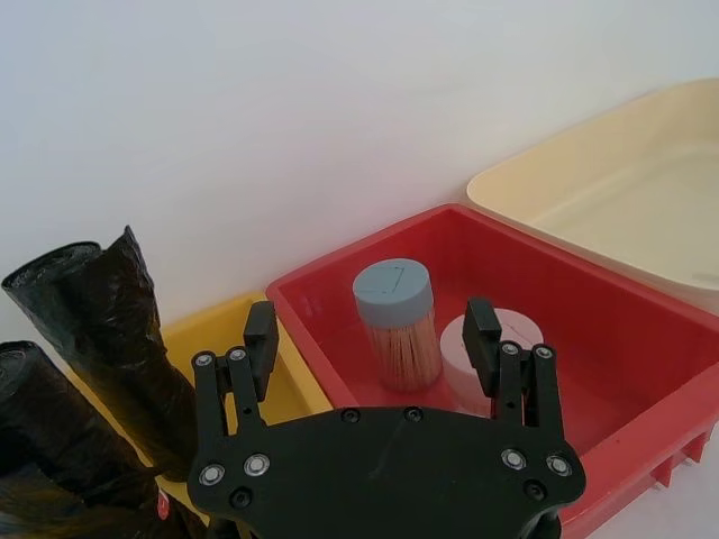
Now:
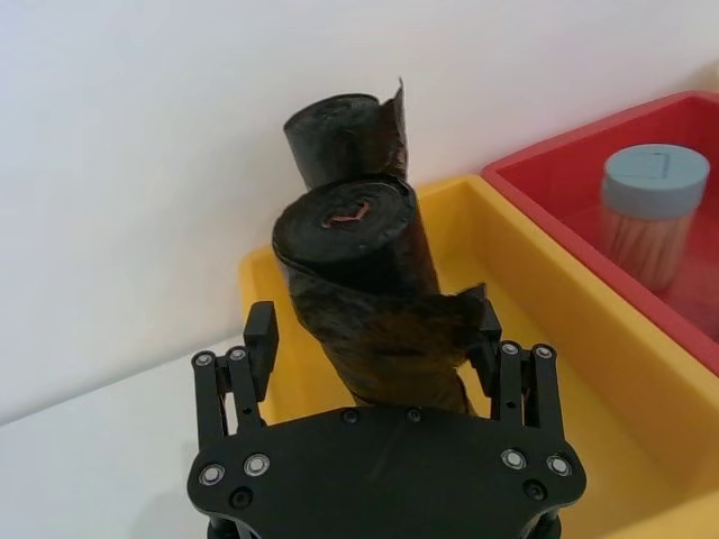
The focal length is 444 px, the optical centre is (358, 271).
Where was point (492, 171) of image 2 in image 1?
[275, 288]
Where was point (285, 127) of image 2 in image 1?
[4, 284]
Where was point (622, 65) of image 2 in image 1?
[391, 186]
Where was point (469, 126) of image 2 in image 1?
[252, 248]
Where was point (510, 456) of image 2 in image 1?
on the gripper
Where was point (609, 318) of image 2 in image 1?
hidden
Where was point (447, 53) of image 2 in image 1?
[214, 189]
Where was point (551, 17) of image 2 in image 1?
[310, 154]
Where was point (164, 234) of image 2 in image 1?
out of view
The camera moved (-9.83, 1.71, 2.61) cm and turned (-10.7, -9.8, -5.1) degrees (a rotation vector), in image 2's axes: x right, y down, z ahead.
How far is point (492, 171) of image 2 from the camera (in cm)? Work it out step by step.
In image 1: (275, 288)
Lens distortion: small
With the camera's turn undone = (275, 288) rotated by (10.7, 9.8, 5.1) degrees = (354, 201)
Shift in x = 354 − 492 = -138 px
Pixels from centre = 354 − 358 = -4 px
Depth = (focal length × move right − pixels from centre × move ahead) ÷ shift = (444 × (-9.83) − (-4) × 2.61) ÷ (-138) = (-4364.52 − (-10.44)) ÷ (-138) = -4354.08 ÷ (-138) = 31.6 cm
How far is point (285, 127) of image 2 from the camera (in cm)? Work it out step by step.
In image 1: (4, 284)
Lens distortion: small
With the camera's turn undone = (4, 284) rotated by (10.7, 9.8, 5.1) degrees = (113, 178)
Shift in x = 113 − 285 = -172 px
Pixels from centre = 113 − 358 = -245 px
Depth = (focal length × move right − pixels from centre × move ahead) ÷ shift = (444 × (-9.83) − (-245) × 2.61) ÷ (-172) = (-4364.52 − (-639.45)) ÷ (-172) = -3725.07 ÷ (-172) = 21.7 cm
